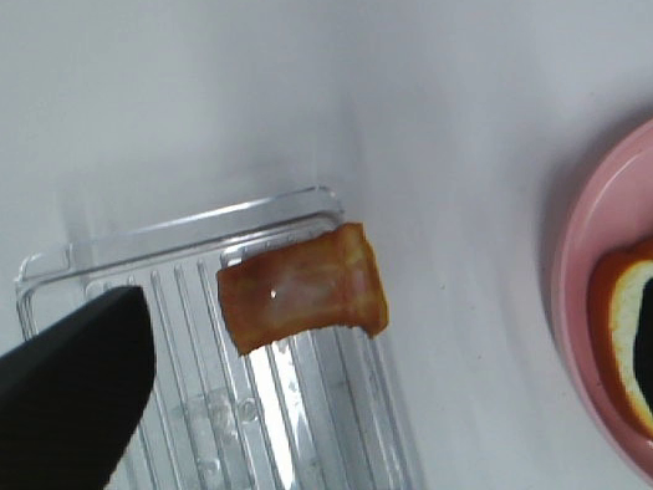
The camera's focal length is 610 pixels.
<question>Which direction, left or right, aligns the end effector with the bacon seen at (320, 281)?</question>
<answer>left</answer>
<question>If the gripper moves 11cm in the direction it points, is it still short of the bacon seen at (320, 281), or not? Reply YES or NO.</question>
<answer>YES</answer>
